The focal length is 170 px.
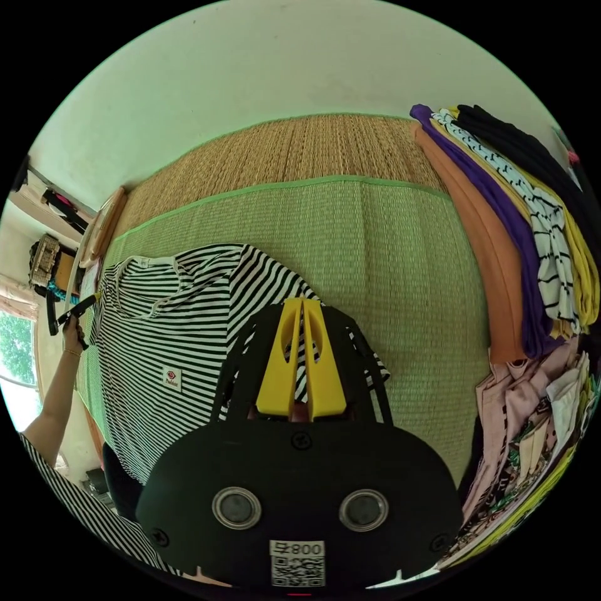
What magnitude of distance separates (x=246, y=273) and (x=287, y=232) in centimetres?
8.6

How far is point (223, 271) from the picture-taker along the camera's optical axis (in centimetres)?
24.4

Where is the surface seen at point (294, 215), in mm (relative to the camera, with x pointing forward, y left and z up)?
(251, 14, 139)

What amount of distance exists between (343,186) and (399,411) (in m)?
0.327

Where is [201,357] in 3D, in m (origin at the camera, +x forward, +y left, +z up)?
(0.234, 0.157, -0.081)

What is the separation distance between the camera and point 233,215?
10.90 inches

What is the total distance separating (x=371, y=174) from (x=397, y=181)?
0.047 m

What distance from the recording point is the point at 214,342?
0.233 m

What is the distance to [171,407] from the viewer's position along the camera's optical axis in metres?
0.232

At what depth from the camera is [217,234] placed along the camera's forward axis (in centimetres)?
27.6

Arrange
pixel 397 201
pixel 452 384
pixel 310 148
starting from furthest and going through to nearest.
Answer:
pixel 310 148
pixel 397 201
pixel 452 384

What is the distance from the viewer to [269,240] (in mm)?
251

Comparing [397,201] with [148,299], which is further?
[148,299]

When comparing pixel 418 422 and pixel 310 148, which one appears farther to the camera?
pixel 310 148

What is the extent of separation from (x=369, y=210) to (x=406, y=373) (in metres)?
0.224

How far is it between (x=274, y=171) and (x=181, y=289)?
0.280m

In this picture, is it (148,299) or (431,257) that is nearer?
(431,257)

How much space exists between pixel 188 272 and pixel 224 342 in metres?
0.142

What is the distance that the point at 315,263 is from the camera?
0.738 ft

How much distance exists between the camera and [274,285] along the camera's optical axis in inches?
8.90

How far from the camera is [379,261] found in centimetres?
20.8

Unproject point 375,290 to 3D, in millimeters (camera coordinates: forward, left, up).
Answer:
(202, -88, 17)

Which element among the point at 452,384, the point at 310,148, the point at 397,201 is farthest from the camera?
the point at 310,148
